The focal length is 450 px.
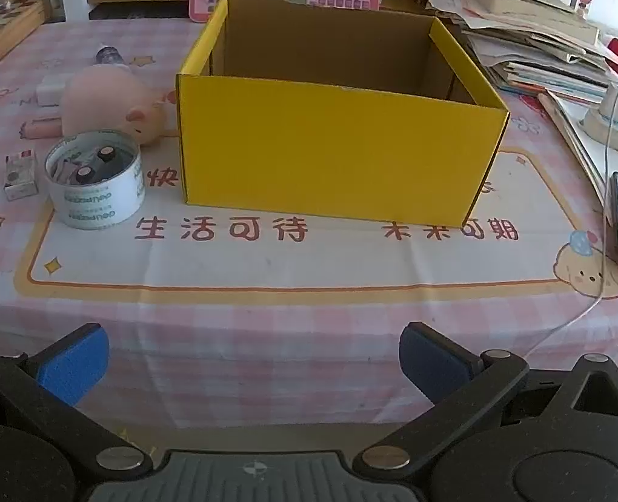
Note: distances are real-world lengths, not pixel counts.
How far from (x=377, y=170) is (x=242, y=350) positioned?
0.168 meters

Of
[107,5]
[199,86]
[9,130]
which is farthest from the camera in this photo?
[107,5]

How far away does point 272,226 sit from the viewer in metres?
0.365

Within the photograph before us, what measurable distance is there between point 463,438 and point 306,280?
265 mm

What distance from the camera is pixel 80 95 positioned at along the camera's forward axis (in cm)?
36.4

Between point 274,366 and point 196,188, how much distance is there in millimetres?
154

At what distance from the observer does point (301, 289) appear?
0.325m

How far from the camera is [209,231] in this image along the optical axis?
35.2 cm

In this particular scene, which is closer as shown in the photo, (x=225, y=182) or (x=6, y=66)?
(x=225, y=182)

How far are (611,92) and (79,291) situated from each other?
0.689 meters

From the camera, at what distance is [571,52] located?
57.1 centimetres

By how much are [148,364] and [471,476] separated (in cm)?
29.5

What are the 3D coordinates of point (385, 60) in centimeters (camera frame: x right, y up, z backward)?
(9.2, 21.7, -48.3)

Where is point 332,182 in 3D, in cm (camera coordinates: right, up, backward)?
(1.9, 5.3, -35.1)

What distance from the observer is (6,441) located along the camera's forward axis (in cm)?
5.1

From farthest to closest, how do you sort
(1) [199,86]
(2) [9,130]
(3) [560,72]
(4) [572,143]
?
(3) [560,72] → (4) [572,143] → (2) [9,130] → (1) [199,86]

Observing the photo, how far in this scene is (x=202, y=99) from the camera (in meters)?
0.295

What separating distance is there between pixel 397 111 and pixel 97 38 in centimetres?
55.5

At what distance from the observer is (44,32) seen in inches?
24.47

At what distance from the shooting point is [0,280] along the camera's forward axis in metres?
0.287

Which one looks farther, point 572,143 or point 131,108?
point 572,143

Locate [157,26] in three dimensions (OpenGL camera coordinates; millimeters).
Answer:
(-242, 368, -646)

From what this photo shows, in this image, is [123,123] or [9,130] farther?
[9,130]
